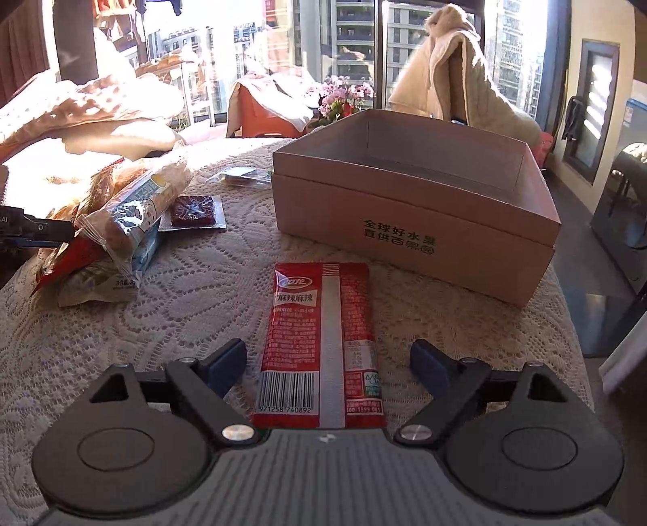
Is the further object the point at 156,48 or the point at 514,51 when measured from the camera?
the point at 156,48

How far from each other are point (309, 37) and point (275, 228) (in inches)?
96.72

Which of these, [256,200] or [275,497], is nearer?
[275,497]

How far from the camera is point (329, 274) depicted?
0.190 meters

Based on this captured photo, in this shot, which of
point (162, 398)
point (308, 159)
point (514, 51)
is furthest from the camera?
point (514, 51)

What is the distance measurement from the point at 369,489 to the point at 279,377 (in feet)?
0.325

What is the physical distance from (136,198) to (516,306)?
29.4cm

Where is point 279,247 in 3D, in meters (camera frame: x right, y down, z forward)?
(-0.037, -0.020, 0.229)

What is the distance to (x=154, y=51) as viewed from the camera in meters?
1.777

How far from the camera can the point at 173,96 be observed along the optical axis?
1.313 ft

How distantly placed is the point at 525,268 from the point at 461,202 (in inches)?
2.33

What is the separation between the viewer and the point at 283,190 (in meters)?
0.217

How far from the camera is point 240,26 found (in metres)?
1.872

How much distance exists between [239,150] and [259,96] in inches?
54.63

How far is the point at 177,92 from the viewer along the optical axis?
41.6cm

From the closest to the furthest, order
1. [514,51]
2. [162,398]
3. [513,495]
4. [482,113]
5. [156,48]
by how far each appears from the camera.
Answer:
1. [513,495]
2. [162,398]
3. [482,113]
4. [514,51]
5. [156,48]

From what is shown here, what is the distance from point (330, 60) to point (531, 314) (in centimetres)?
245.3

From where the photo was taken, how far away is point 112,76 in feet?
0.986

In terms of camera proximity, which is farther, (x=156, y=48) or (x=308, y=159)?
(x=156, y=48)

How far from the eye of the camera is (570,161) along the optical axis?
4.744ft

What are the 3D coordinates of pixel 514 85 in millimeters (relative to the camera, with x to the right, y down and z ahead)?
(1415, -1422, 1618)

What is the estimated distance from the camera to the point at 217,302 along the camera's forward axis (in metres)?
0.187

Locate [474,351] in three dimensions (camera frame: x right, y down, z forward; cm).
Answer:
(8.4, 4.5, 15.4)
